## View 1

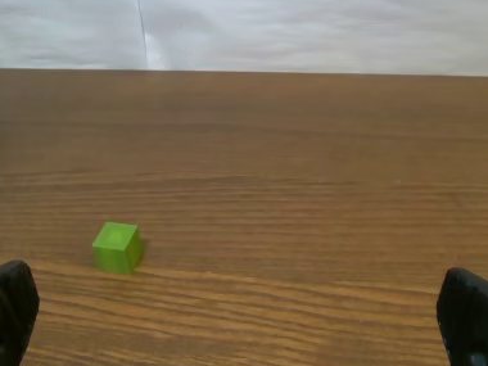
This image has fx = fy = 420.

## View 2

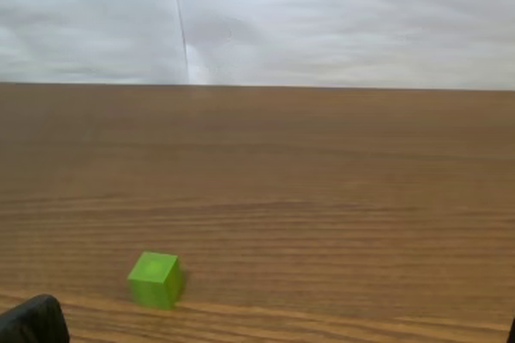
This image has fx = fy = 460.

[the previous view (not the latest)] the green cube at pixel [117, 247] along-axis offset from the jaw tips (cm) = 17.0
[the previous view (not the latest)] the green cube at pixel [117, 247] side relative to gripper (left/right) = left
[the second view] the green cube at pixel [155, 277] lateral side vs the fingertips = left
